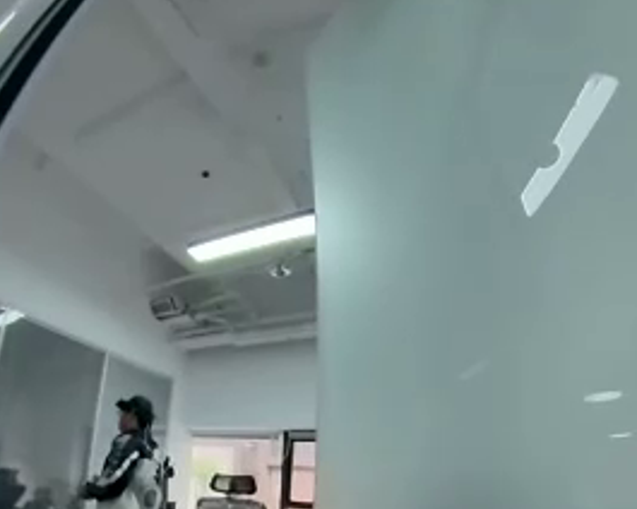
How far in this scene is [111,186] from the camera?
8.879 ft

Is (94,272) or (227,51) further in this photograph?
(94,272)

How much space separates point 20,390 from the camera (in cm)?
189.9

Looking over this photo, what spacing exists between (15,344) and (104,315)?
920mm

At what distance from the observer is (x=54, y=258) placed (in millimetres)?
2490

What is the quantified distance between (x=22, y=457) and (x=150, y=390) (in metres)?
1.542

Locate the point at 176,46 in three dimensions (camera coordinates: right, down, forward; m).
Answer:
(-0.674, -1.176, 1.895)

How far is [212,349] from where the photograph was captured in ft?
12.513

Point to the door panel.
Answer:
(618, 253)

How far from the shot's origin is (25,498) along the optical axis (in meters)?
1.560

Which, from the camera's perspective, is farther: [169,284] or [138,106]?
[169,284]

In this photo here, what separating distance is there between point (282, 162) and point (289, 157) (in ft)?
0.198

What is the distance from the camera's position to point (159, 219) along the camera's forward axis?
3052 mm

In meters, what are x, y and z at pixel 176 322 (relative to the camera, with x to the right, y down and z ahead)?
(-1.501, 0.688, 3.671)

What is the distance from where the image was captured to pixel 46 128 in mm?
2211

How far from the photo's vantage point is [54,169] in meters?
2.688

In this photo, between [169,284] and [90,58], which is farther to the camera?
[169,284]

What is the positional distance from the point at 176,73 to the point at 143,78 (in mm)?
218
